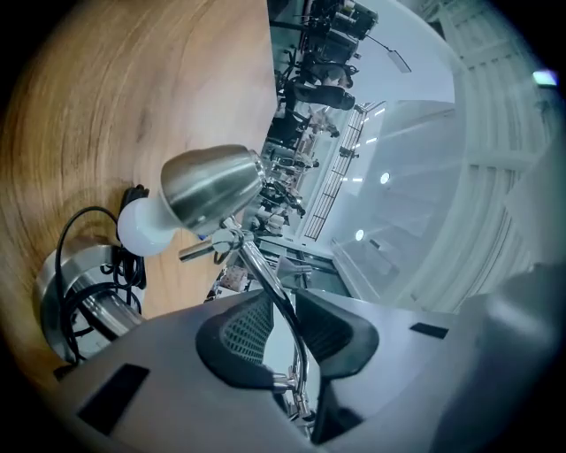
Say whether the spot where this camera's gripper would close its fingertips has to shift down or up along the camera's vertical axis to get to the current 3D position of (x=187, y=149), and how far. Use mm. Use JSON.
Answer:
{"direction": "up", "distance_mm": 194}

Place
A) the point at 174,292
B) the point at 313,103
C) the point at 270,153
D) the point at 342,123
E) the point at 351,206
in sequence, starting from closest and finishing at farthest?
the point at 174,292, the point at 313,103, the point at 270,153, the point at 342,123, the point at 351,206

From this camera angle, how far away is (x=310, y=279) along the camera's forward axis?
448.5cm

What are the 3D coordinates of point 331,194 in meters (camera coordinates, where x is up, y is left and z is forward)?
(1.446, -2.277, 6.063)

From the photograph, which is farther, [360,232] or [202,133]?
[360,232]

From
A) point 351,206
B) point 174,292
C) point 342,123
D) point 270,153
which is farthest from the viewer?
point 351,206

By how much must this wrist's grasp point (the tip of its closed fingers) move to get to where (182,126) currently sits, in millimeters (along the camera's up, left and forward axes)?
(217, 175, 50)

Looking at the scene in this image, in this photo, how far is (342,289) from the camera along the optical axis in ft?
14.69

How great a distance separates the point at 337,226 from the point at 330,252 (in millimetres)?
1345

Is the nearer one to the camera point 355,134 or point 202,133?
point 202,133

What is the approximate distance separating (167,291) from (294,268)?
53.1 cm

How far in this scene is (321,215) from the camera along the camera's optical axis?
6305 mm

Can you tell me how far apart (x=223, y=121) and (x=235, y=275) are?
3.13 m

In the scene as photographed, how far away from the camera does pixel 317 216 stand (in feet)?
20.67

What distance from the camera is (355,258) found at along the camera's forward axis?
16.741 ft

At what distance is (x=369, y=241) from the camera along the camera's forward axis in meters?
4.75

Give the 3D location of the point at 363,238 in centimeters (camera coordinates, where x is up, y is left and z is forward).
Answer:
(-58.4, -336.7, 507.0)

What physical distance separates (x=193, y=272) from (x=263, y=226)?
5.11m

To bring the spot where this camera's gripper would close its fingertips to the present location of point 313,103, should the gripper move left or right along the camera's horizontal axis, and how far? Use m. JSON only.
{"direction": "right", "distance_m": 0.367}

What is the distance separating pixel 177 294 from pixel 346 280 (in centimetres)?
574.4

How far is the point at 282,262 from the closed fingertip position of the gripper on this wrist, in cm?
51.3

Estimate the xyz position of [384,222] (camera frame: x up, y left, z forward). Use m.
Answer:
(0.074, -3.755, 4.279)

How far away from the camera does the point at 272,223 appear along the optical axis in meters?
5.63

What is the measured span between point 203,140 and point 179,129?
0.08 m

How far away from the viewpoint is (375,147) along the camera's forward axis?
15.477ft

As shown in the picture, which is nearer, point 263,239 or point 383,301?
point 383,301

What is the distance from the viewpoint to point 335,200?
6.08 metres
